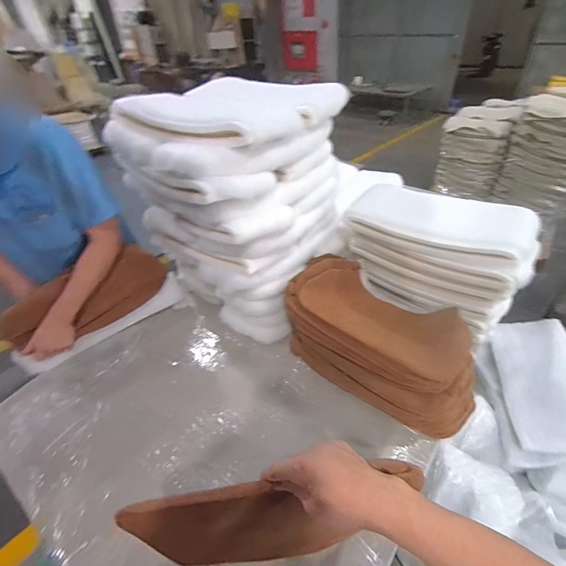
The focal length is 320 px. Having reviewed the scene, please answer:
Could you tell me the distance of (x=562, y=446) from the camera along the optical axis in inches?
35.41

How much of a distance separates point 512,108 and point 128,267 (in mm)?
2671

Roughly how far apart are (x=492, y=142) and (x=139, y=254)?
236.5 cm

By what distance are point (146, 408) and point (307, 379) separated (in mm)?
439

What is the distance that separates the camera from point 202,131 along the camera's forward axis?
662 mm

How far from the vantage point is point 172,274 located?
112.3 centimetres

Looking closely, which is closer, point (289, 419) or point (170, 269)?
point (289, 419)

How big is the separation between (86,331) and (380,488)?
0.956 metres

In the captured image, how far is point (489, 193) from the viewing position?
2333 mm

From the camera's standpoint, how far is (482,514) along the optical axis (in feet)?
2.801

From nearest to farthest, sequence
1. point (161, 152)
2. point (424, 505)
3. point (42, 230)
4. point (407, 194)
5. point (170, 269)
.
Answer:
point (424, 505), point (161, 152), point (42, 230), point (407, 194), point (170, 269)

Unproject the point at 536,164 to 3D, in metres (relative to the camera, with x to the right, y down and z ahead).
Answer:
(1.687, -0.785, 2.023)

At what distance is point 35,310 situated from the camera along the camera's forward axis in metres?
0.960

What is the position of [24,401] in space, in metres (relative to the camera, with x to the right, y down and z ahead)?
(-0.641, 0.299, 0.866)

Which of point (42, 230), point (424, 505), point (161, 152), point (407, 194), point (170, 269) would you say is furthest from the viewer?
point (170, 269)

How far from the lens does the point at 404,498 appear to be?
0.333 m

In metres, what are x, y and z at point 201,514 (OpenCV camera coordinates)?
(-0.103, 0.301, 0.423)

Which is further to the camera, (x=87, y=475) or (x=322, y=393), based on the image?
(x=322, y=393)

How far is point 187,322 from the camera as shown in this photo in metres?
1.099

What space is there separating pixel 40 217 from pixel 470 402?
3.859 ft

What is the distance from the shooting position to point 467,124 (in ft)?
7.556

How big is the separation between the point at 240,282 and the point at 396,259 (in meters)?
0.475

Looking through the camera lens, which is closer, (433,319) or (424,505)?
(424,505)
